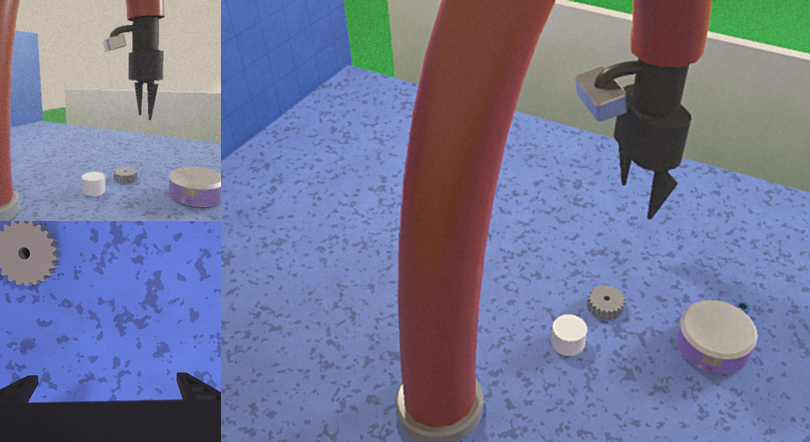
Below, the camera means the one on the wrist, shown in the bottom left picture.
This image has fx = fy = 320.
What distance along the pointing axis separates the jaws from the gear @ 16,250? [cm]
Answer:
~9.0 cm
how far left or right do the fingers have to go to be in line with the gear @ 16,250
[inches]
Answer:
Left 2.6 in
